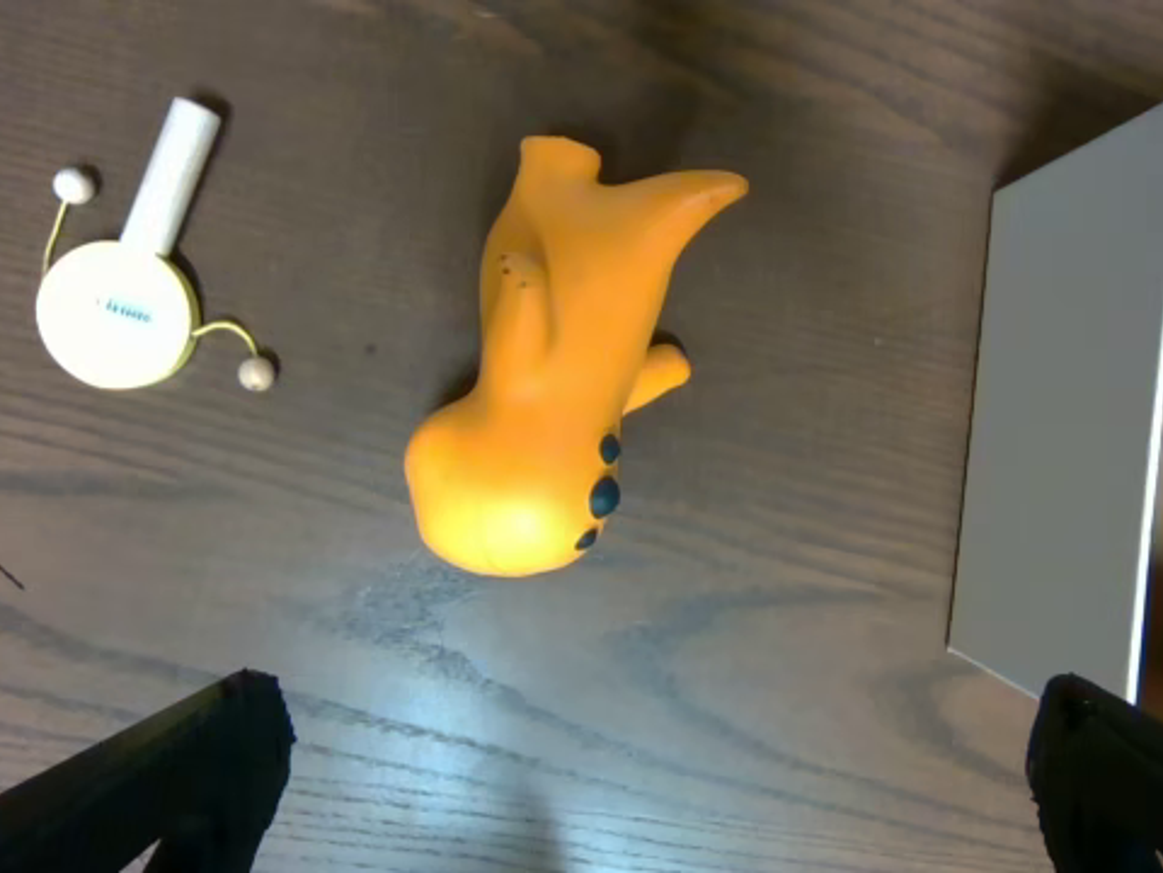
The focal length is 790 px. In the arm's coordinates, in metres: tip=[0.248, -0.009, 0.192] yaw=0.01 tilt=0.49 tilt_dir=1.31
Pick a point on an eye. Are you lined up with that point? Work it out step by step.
Eye: at (606, 488)
Spot straight below the gripper: (575, 553)
Offset right in the picture ≈ 0.009 m
Offset up in the picture ≈ 0.021 m
Picture right, in the arm's axes = (cos(yaw), sin(yaw)) = (cos(0.01), sin(0.01)) = (1.000, 0.010)
Picture up, in the arm's axes = (-sin(yaw), cos(yaw)) = (-0.010, 1.000)
Move = offset right * picture right + offset up * picture up = 0.009 * (1.000, 0.010) + 0.021 * (-0.010, 1.000) = (0.009, 0.021) m
New position = tip + move = (0.248, -0.009) + (0.009, 0.021) = (0.257, 0.012) m
Distance to move = sqrt(0.009^2 + 0.021^2) = 0.023 m
Lined up (within 0.02 m)? 0.023 >= 0.02, so no
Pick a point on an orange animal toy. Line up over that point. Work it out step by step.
Orange animal toy: at (514, 449)
Spot straight below the gripper: (575, 553)
Offset right in the picture ≈ -0.019 m
Offset up in the picture ≈ 0.032 m
Picture right, in the arm's axes = (cos(yaw), sin(yaw)) = (cos(0.01), sin(0.01)) = (1.000, 0.010)
Picture up, in the arm's axes = (-sin(yaw), cos(yaw)) = (-0.010, 1.000)
Move = offset right * picture right + offset up * picture up = -0.019 * (1.000, 0.010) + 0.032 * (-0.010, 1.000) = (-0.019, 0.032) m
New position = tip + move = (0.248, -0.009) + (-0.019, 0.032) = (0.229, 0.023) m
Distance to move = sqrt((-0.019)^2 + 0.032^2) = 0.037 m
Lined up to begin with (within 0.02 m)? 0.037 >= 0.02, so no
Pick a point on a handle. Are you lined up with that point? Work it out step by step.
Handle: at (165, 192)
Spot straight below the gripper: (575, 553)
Offset right in the picture ≈ -0.139 m
Offset up in the picture ≈ 0.117 m
Picture right, in the arm's axes = (cos(yaw), sin(yaw)) = (cos(0.01), sin(0.01)) = (1.000, 0.010)
Picture up, in the arm's axes = (-sin(yaw), cos(yaw)) = (-0.010, 1.000)
Move = offset right * picture right + offset up * picture up = -0.139 * (1.000, 0.010) + 0.117 * (-0.010, 1.000) = (-0.140, 0.116) m
New position = tip + move = (0.248, -0.009) + (-0.140, 0.116) = (0.108, 0.107) m
Distance to move = sqrt((-0.140)^2 + 0.116^2) = 0.182 m
Lined up (within 0.02 m)? 0.182 >= 0.02, so no
